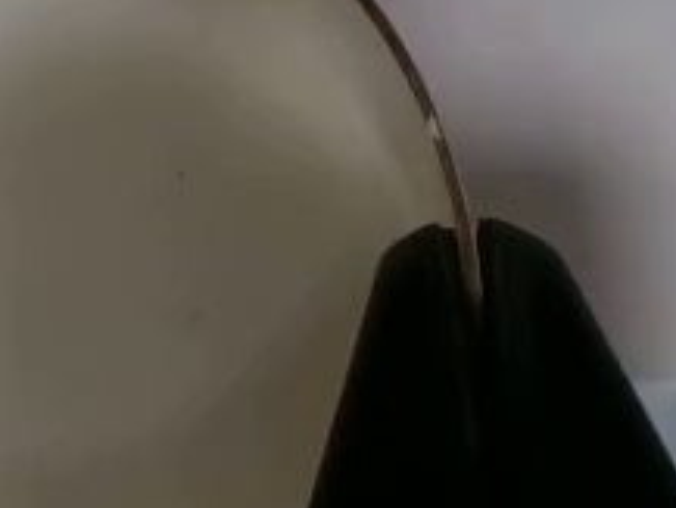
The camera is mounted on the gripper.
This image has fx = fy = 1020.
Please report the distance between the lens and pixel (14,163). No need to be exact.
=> 7 in
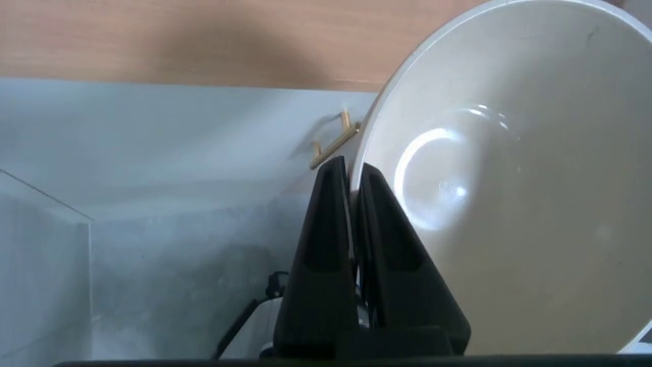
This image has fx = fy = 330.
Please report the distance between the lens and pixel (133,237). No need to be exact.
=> 31 in
